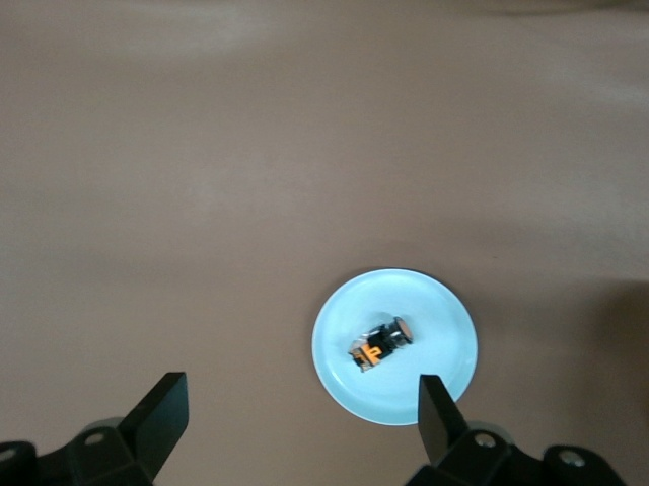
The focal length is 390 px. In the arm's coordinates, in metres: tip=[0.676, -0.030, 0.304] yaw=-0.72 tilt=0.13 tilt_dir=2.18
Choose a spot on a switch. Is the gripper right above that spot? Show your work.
Switch: at (380, 343)
Spot straight below the gripper: (349, 286)
Offset right in the image ≈ 0.034 m
Offset up in the image ≈ -0.060 m
Image right, in the arm's axes = (cos(yaw), sin(yaw)) = (cos(-0.72), sin(-0.72)) = (0.752, -0.659)
Image up, in the arm's axes = (-sin(yaw), cos(yaw)) = (0.659, 0.752)
Move = offset right · image right + offset up · image up = 0.034 · (0.752, -0.659) + (-0.060) · (0.659, 0.752) = (-0.014, -0.068) m
Goal = tip + move = (0.676, -0.030) + (-0.014, -0.068) = (0.662, -0.098) m
Distance to move = √((-0.014)² + (-0.068)²) = 0.069 m
Lined up (within 0.02 m)? 0.069 ≥ 0.02, so no
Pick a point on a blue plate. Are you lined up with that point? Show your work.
Blue plate: at (407, 293)
Spot straight below the gripper: (349, 286)
Offset right in the image ≈ 0.065 m
Offset up in the image ≈ -0.008 m
Image right, in the arm's axes = (cos(yaw), sin(yaw)) = (cos(-0.72), sin(-0.72)) = (0.752, -0.659)
Image up, in the arm's axes = (-sin(yaw), cos(yaw)) = (0.659, 0.752)
Move = offset right · image right + offset up · image up = 0.065 · (0.752, -0.659) + (-0.008) · (0.659, 0.752) = (0.044, -0.049) m
Goal = tip + move = (0.676, -0.030) + (0.044, -0.049) = (0.720, -0.079) m
Distance to move = √(0.044² + (-0.049)²) = 0.066 m
Lined up (within 0.02 m)? 0.066 ≥ 0.02, so no
